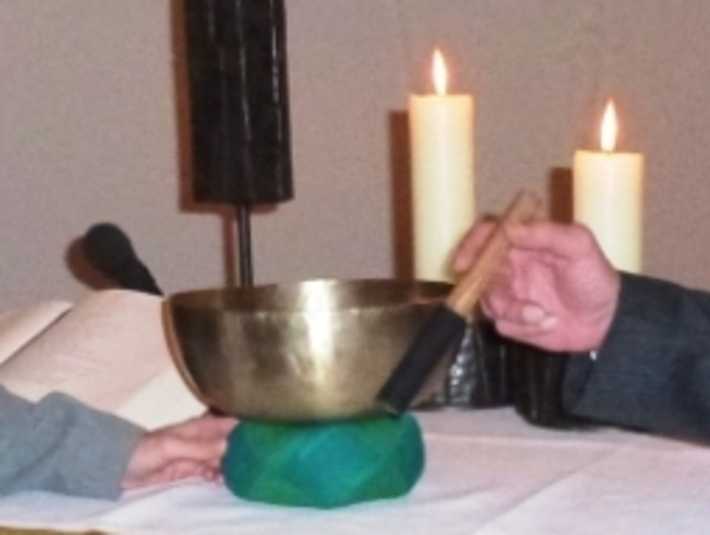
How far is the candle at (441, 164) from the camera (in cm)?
56.5
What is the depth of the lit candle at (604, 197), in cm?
52.5
